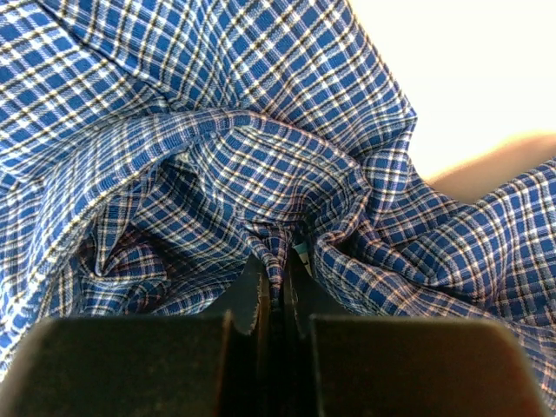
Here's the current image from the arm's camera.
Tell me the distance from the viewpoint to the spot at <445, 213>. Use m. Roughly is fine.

About 0.15m.

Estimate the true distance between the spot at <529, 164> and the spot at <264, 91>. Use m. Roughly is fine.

About 0.12m.

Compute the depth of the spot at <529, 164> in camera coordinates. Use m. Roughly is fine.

About 0.15m.

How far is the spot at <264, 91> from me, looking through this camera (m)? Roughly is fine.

About 0.12m.

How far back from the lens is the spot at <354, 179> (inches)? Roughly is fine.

About 5in.

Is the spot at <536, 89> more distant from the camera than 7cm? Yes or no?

Yes.

